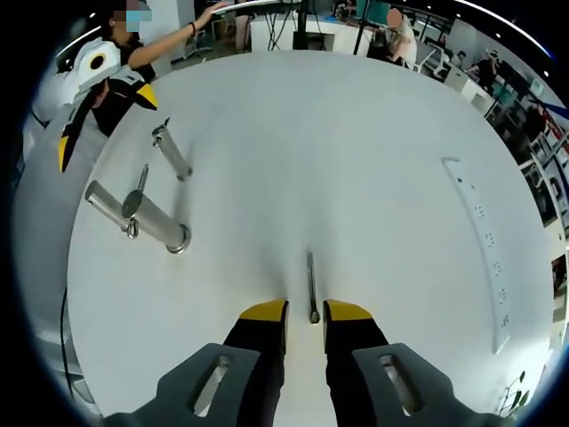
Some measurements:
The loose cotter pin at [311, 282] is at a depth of 0.131 metres.
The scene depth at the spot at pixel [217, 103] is 0.228 metres.
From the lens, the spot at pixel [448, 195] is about 0.176 metres away.
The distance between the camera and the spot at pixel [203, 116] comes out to 0.212 metres.
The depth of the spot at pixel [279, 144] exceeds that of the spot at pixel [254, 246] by 0.048 metres.
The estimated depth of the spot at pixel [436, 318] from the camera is 0.117 metres.
